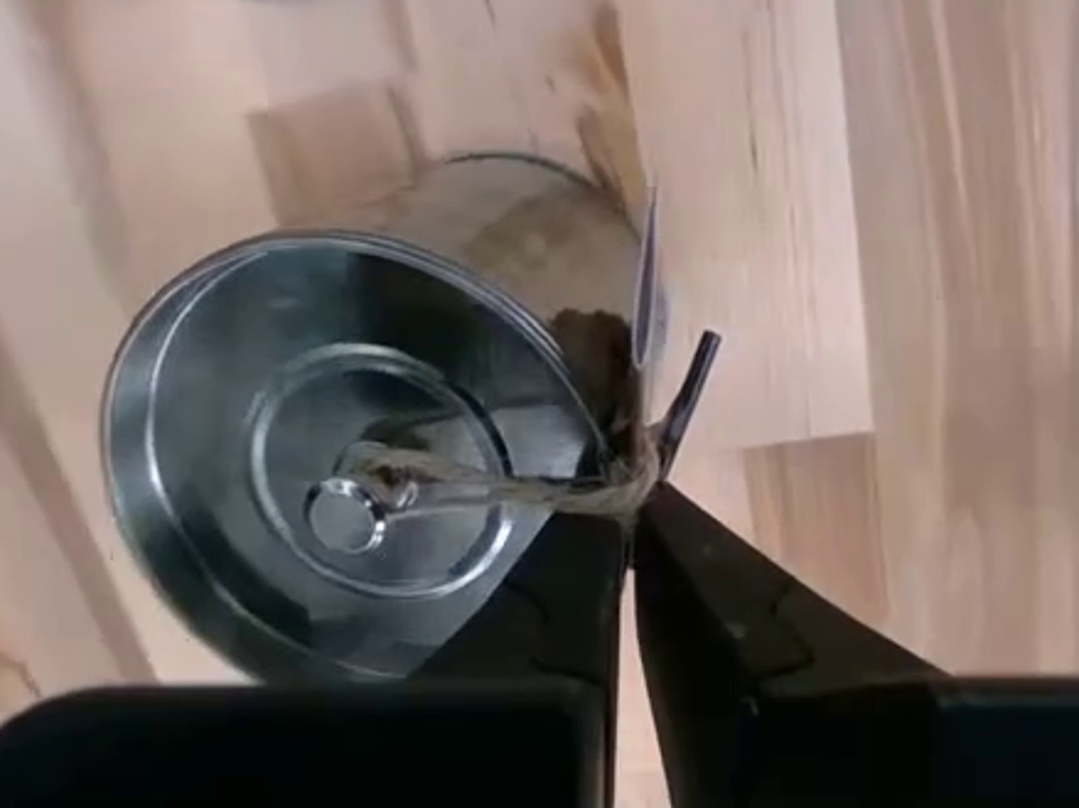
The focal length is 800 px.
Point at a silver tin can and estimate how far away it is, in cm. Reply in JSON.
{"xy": [355, 335], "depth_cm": 11.5}
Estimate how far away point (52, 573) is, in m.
0.237
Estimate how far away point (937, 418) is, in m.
0.186
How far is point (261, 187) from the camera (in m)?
0.191
